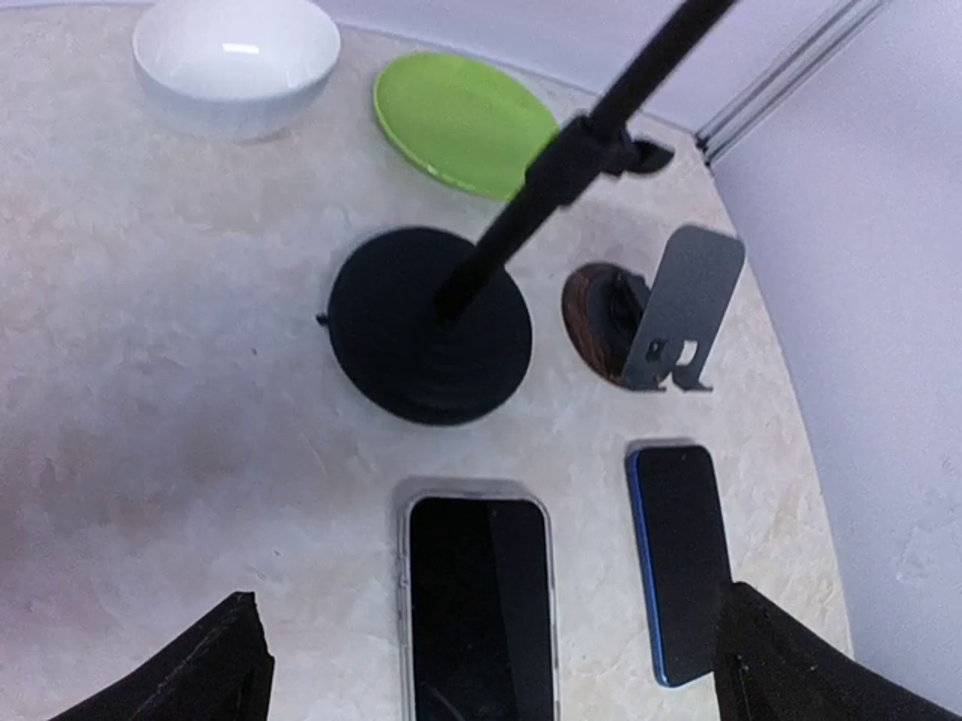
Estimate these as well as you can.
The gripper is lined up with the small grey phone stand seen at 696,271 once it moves 12.2 cm right and 0.8 cm up.
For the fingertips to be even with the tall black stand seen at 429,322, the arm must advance 19.0 cm.
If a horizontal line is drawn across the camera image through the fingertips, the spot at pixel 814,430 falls above it.
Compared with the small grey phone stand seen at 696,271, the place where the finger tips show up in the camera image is lower.
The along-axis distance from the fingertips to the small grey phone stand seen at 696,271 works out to 21.5 cm.
